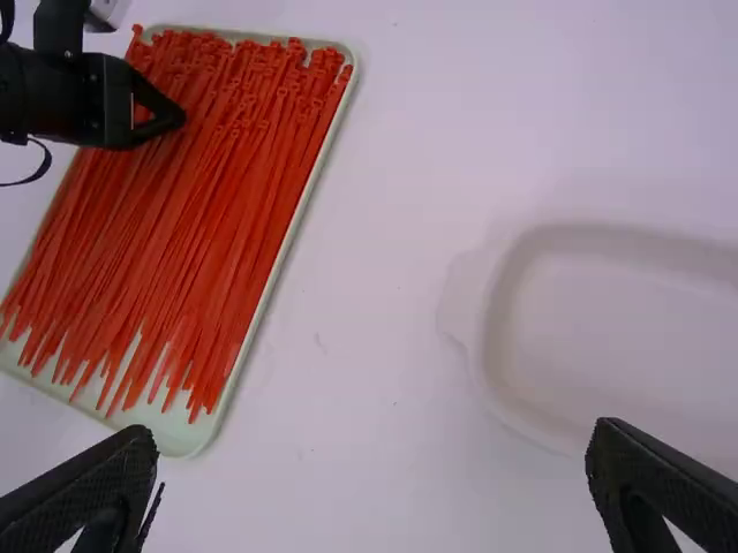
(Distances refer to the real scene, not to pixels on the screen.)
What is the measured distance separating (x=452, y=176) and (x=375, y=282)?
0.334ft

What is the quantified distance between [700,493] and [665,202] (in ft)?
0.981

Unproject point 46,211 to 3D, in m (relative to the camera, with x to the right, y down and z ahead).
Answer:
(-0.325, -0.071, 0.449)

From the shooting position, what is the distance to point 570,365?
0.957 feet

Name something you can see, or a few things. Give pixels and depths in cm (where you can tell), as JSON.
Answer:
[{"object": "ties", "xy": [174, 230]}, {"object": "shallow white container", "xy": [611, 334], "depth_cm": 29.0}]

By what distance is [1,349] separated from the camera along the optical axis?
1.368ft

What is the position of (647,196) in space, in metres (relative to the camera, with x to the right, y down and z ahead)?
(0.191, -0.059, 0.310)

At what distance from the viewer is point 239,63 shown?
0.430 m

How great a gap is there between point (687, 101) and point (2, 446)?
616 mm

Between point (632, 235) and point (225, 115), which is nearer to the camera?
point (632, 235)

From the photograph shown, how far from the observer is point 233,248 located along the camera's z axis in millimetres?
374

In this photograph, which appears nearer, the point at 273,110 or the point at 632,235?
the point at 632,235

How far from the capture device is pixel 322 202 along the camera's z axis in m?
0.374

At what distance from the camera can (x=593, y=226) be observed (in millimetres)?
284

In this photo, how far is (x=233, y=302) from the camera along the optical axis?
1.186 ft

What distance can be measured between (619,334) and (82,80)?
1.342 feet

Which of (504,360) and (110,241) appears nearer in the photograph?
(504,360)

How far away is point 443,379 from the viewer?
1.025 feet
